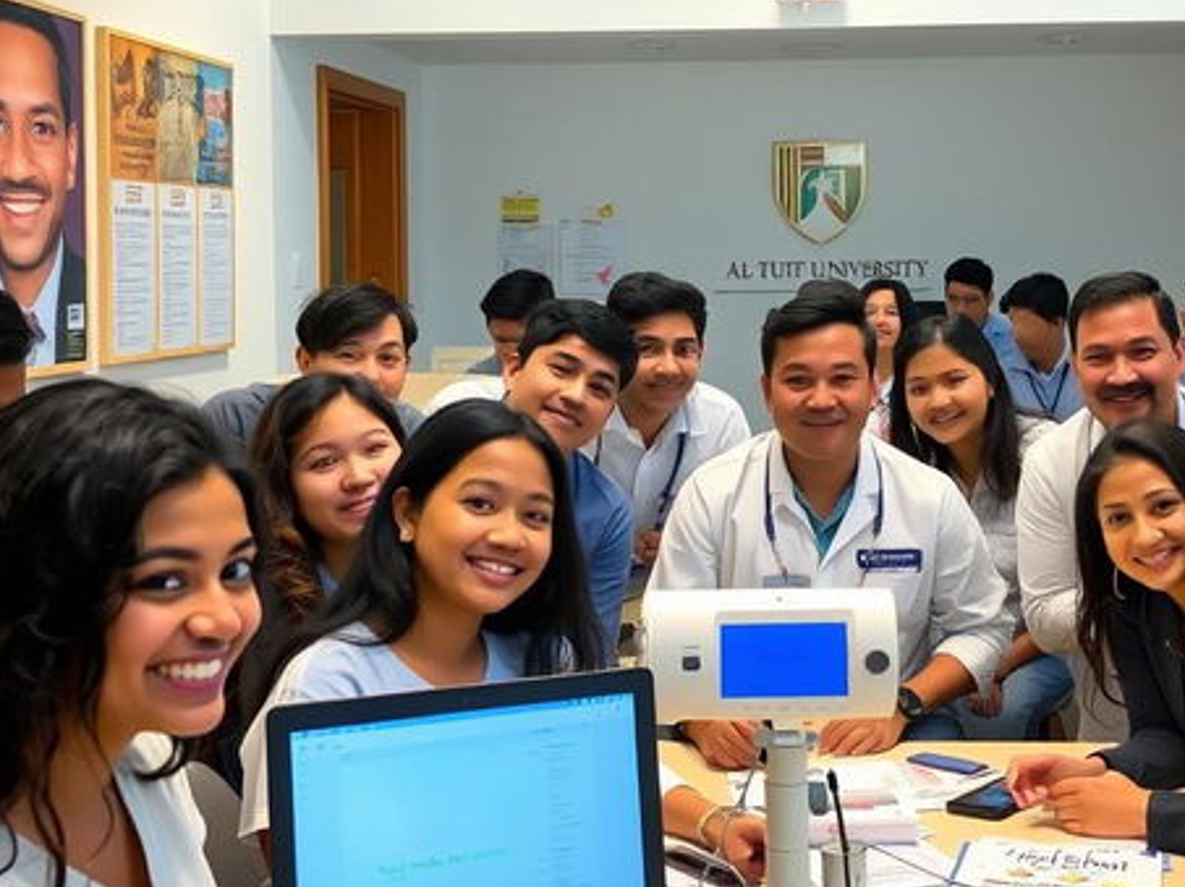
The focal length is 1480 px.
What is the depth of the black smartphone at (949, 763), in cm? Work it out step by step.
Edges: (909, 756), (988, 772)
Real size across the line of sight ≈ 12.2 cm
Size in pixels = √((988 − 909)² + (772 − 756)²) = 81 px
Distance = focal length × real size / size in pixels = 1480 × 12.2 / 81 = 222.9 cm
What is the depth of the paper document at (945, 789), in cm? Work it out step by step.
Edges: (899, 767), (1002, 775)
Real size across the line of sight ≈ 15.1 cm
Size in pixels = √((1002 − 899)² + (775 − 767)²) = 103 px
Distance = focal length × real size / size in pixels = 1480 × 15.1 / 103 = 217.0 cm
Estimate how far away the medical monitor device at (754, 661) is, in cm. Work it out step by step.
Edges: (642, 661), (898, 661)
Real size across the line of sight ≈ 29.5 cm
Size in pixels = 898 − 642 = 256 px
Distance = focal length × real size / size in pixels = 1480 × 29.5 / 256 = 170.5 cm
